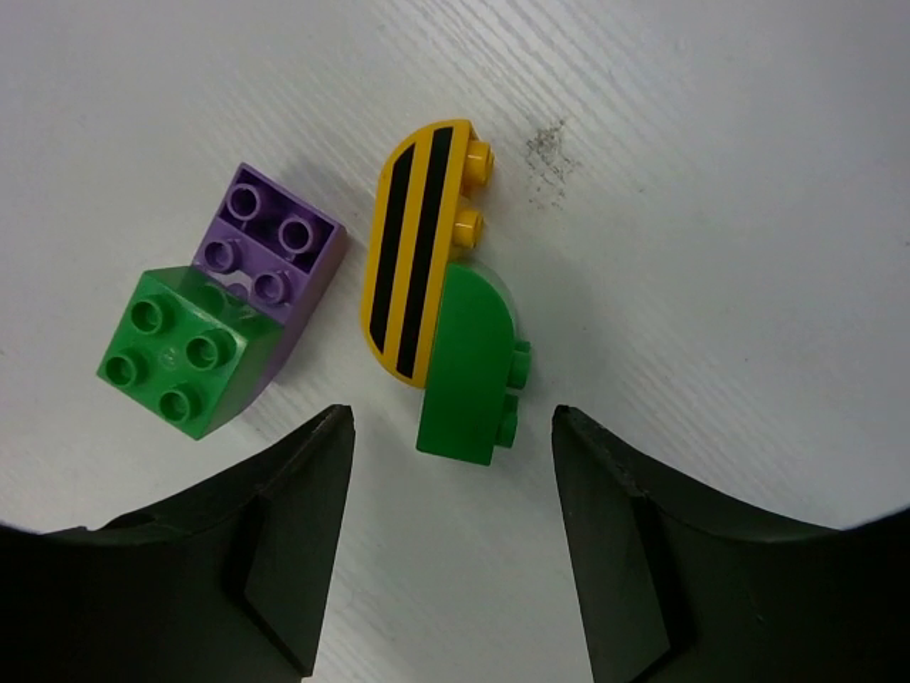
Input: Is the green brick @ (188, 355) too wide to fit in the gripper, which opens to 9 centimetres?
Output: No.
Input: Express, in the camera's frame, the shift needed to bring the green brick @ (188, 355) to the location of the purple lego @ (270, 248): left/right, up/down, forward/back.
Output: 1.5 centimetres right, 2.7 centimetres up, 1.4 centimetres forward.
